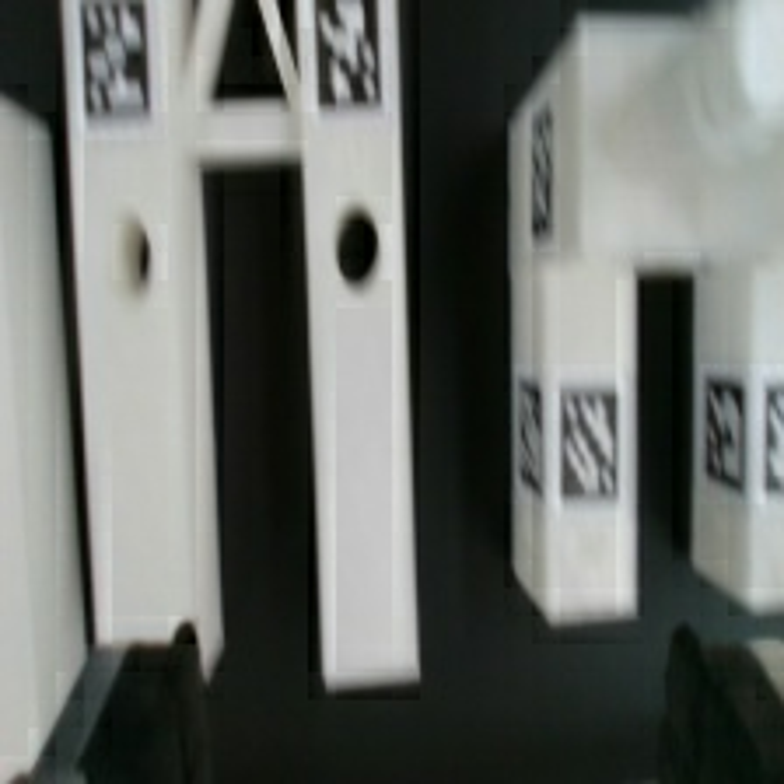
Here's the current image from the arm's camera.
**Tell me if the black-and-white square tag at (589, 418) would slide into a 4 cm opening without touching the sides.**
Yes.

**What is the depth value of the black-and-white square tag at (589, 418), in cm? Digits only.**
17.3

